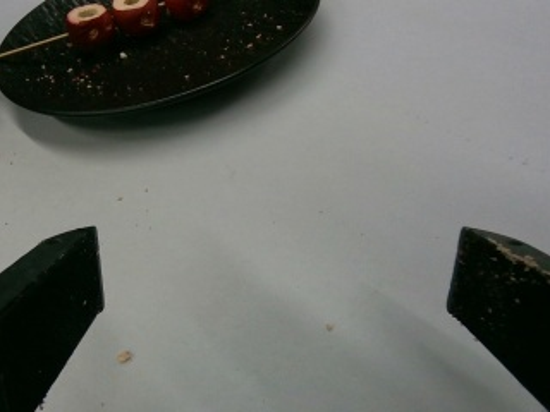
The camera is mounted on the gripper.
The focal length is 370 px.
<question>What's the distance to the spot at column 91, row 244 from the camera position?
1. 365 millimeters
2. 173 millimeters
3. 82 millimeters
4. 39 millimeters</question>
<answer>3. 82 millimeters</answer>
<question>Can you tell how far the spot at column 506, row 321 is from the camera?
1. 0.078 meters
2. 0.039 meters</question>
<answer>1. 0.078 meters</answer>
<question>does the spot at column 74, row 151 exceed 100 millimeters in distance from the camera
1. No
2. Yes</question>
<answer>2. Yes</answer>
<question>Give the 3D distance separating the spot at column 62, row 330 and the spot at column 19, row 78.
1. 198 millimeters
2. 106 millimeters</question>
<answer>1. 198 millimeters</answer>
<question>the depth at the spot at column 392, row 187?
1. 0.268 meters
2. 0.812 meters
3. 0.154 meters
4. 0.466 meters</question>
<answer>3. 0.154 meters</answer>
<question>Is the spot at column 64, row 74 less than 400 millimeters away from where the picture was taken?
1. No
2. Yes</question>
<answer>2. Yes</answer>
